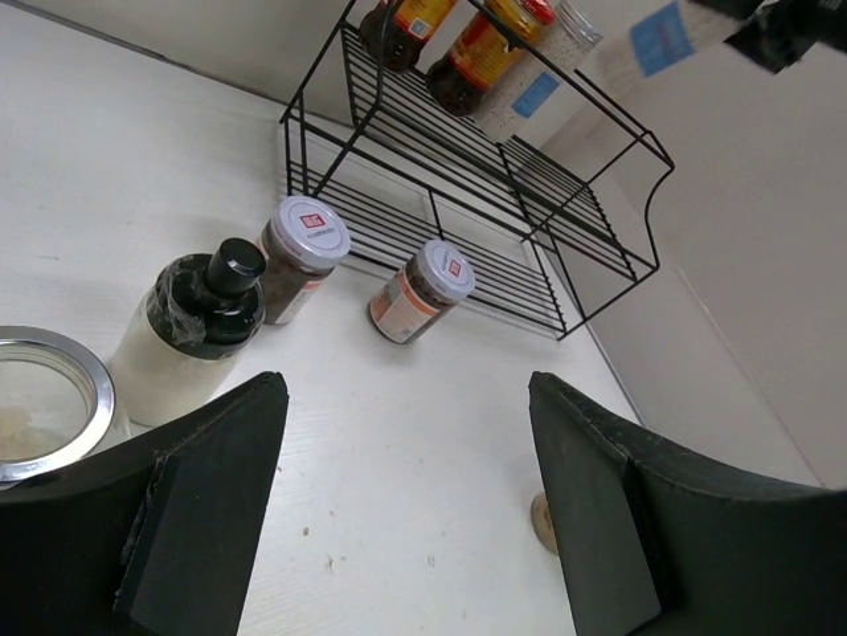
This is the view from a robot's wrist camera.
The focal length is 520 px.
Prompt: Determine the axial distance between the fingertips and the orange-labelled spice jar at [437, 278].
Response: 23.6 centimetres

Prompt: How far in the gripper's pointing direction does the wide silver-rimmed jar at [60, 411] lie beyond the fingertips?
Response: 2.5 centimetres

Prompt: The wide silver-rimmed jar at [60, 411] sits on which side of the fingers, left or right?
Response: left

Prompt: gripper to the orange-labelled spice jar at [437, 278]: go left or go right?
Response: right

